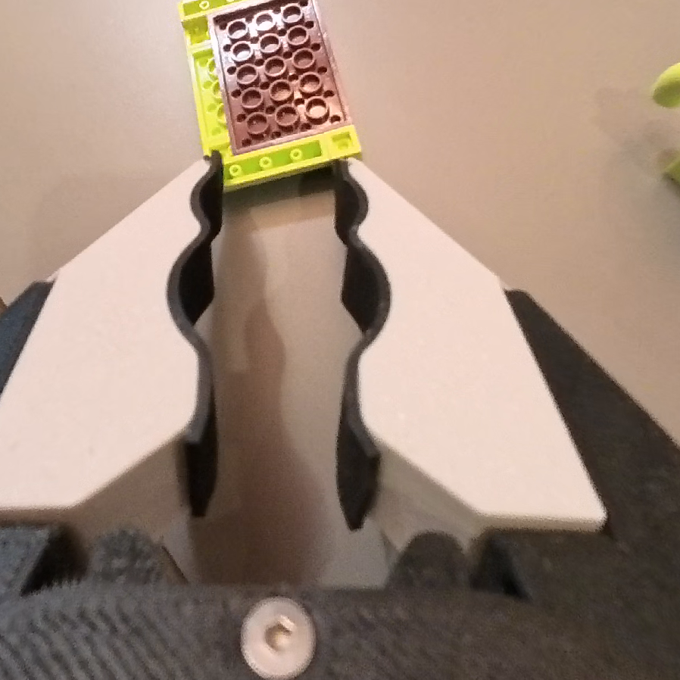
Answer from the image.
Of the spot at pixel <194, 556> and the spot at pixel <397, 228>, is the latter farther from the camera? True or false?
False
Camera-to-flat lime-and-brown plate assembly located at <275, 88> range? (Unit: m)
About 0.15 m
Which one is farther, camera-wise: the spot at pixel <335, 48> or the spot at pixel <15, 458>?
The spot at pixel <335, 48>
